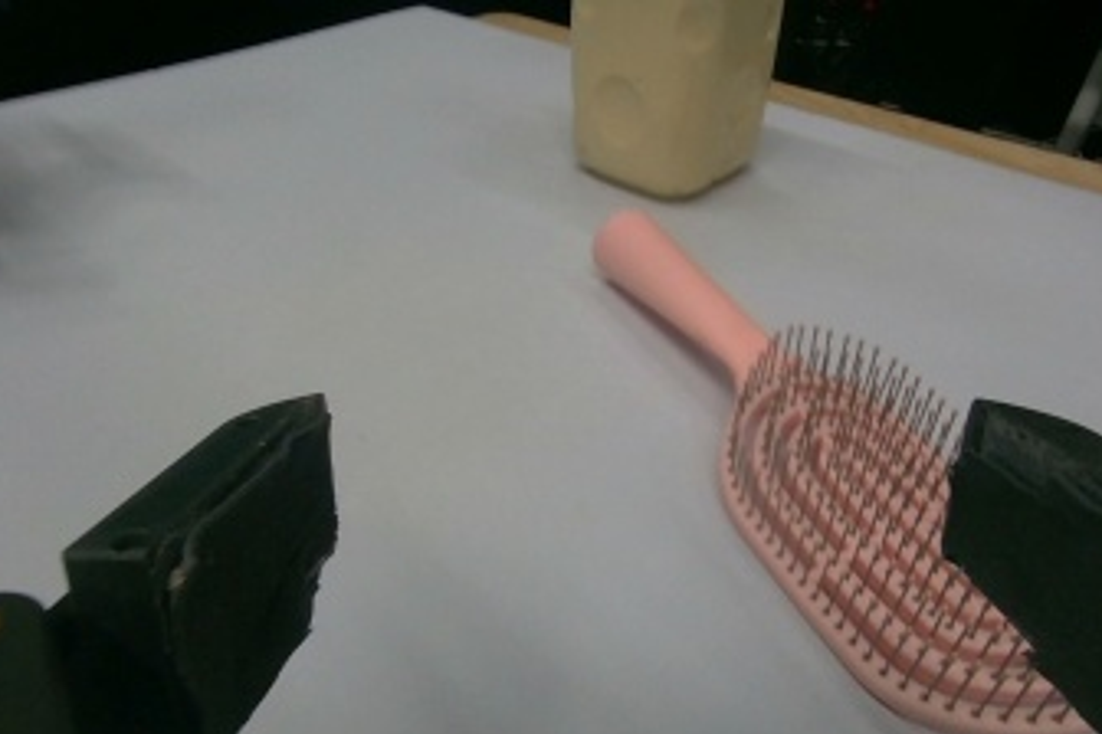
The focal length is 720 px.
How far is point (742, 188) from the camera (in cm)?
37.1
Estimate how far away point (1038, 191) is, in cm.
37.1
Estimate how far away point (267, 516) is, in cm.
7.2
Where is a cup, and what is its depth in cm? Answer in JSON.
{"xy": [673, 90], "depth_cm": 31.8}
